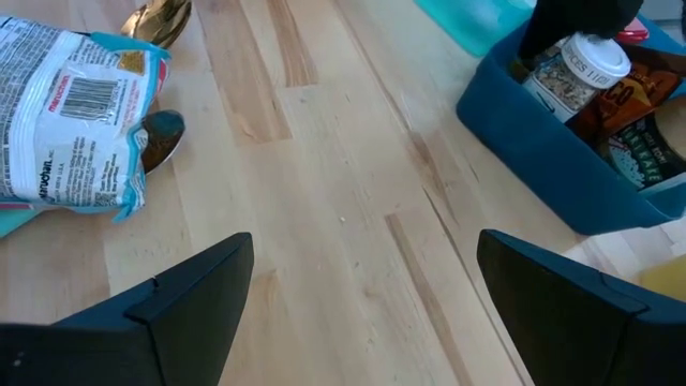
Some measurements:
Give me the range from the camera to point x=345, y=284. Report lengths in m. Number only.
0.231
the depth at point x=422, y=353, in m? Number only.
0.224
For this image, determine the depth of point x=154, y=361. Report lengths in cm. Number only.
5.9
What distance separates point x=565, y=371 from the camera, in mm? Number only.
73
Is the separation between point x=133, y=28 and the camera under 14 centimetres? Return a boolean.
false
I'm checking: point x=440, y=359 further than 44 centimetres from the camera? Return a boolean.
false
